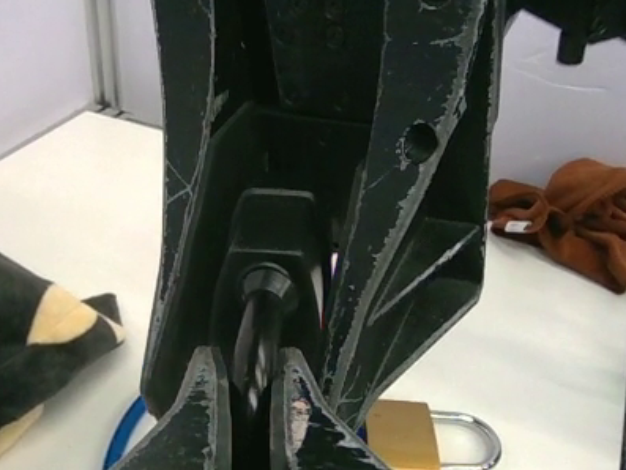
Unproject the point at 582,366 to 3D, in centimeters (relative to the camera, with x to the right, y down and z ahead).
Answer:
(22.9, 11.3, 59.0)

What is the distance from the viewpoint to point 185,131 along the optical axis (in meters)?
0.180

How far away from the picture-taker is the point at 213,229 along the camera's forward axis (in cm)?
18.3

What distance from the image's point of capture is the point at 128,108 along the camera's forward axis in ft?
3.281

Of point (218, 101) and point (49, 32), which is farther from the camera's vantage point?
point (49, 32)

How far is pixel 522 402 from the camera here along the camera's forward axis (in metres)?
0.547

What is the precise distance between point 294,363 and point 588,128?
2.391ft

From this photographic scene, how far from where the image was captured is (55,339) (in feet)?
1.501

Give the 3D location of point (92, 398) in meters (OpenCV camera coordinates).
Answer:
(-0.169, 0.125, 0.504)

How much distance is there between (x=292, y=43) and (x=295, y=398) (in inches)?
4.22

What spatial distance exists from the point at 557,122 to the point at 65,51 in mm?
621

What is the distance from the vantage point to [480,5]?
14.5cm

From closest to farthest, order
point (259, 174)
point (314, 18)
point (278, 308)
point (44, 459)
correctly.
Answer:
point (278, 308) → point (314, 18) → point (259, 174) → point (44, 459)

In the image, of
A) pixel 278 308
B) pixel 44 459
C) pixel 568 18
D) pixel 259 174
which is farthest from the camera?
pixel 44 459

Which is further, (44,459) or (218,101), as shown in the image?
(44,459)

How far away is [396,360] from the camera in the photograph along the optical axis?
0.606 feet

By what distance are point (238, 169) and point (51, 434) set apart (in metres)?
0.366

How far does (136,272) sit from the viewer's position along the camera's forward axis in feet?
2.094

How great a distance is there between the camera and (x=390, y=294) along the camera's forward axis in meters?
0.171

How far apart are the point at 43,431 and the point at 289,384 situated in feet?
1.391

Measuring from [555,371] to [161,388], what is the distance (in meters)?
0.480

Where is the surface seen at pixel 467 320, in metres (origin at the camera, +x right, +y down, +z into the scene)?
(0.139, 0.079, 0.626)

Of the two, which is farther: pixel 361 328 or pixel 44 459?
pixel 44 459
